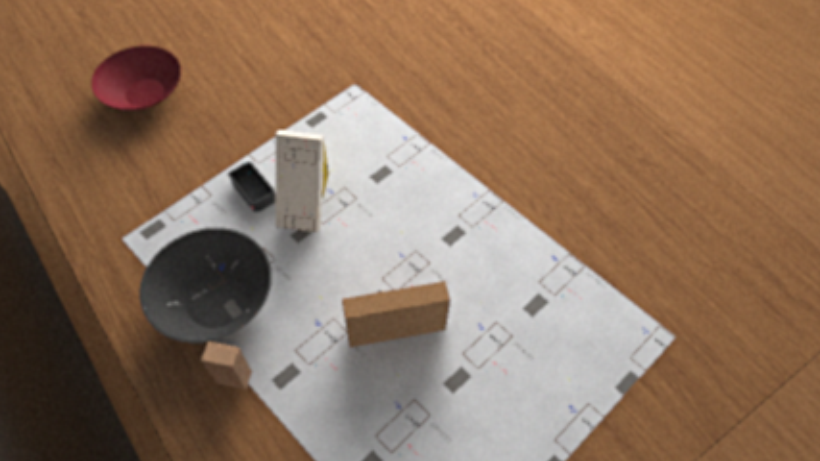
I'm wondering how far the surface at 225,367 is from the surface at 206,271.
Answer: Approximately 18.0 cm
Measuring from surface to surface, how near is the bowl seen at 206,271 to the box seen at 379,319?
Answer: Approximately 9.5 cm
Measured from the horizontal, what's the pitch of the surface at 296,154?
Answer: Approximately 56 deg
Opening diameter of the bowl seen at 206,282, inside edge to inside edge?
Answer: Approximately 15.7 cm
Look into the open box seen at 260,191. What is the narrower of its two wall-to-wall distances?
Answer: Approximately 3.4 cm
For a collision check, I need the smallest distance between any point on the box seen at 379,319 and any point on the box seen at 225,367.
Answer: Approximately 12.4 cm
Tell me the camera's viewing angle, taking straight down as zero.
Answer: Approximately 33 deg
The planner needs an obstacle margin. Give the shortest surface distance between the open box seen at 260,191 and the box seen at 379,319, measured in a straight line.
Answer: Approximately 22.6 cm
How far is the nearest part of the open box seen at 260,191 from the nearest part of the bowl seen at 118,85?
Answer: Approximately 17.4 cm
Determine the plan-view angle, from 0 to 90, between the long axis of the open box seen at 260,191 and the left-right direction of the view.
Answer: Approximately 52 deg
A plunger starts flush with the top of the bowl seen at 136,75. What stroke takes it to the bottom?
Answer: Approximately 3.6 cm
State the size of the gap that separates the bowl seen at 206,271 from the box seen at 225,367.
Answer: Approximately 1.0 cm
